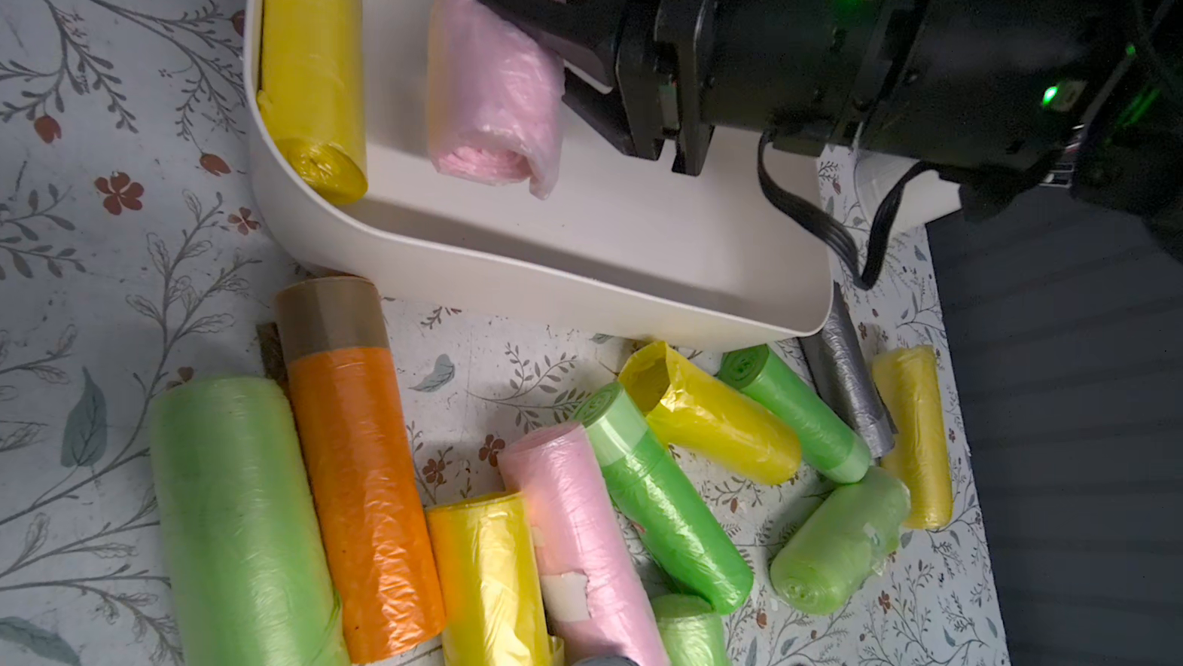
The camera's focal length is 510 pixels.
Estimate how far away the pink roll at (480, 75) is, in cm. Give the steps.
True span ≈ 5.5 cm
Endpoints: (428, 74), (563, 79)
Span in the image = √((563 − 428)² + (79 − 74)²) = 135 px
Distance from the camera = focal length × true span / span in the image = 510 × 5.5 / 135 = 20.8 cm
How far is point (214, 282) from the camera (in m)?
0.223
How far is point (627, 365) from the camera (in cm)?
32.8
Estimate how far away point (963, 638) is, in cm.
52.8
